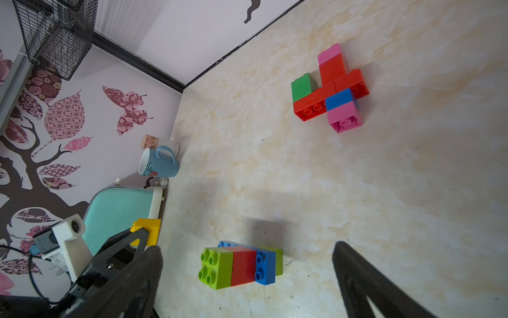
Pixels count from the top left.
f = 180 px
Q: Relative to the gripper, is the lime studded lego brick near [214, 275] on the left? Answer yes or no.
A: Yes.
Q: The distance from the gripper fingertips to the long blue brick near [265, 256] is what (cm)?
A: 13.8 cm, roughly.
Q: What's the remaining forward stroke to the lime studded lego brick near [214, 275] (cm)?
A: 5.0 cm forward.
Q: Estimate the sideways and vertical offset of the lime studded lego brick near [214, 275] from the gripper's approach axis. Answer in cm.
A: Move the gripper 3.6 cm left and 10.2 cm down.
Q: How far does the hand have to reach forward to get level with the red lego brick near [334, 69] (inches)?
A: The red lego brick near [334, 69]: 8.2 in.
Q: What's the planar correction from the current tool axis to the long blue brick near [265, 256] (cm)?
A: The in-plane displacement from the gripper axis to the long blue brick near [265, 256] amounts to 2.0 cm right and 11.2 cm down.
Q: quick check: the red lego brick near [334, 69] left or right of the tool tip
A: Right!
